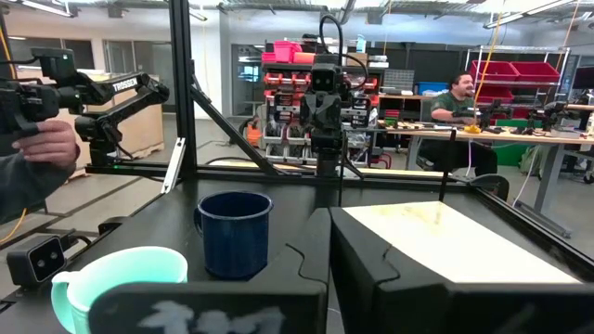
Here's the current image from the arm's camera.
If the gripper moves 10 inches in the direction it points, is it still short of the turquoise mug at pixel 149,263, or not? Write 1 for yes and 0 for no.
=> 0
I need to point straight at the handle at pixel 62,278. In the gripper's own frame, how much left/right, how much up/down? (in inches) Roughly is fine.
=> 8 to the left, 5 down
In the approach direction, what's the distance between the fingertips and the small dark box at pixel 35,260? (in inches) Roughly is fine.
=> 8
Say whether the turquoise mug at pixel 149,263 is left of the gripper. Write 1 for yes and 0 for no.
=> 1
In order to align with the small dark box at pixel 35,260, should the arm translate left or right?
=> left
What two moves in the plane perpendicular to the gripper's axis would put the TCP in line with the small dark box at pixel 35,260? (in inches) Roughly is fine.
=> 13 to the left, 7 down
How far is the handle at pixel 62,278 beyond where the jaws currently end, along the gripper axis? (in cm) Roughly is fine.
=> 11
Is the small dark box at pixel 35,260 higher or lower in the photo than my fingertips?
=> lower
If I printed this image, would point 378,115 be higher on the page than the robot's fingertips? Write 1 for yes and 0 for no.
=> 1
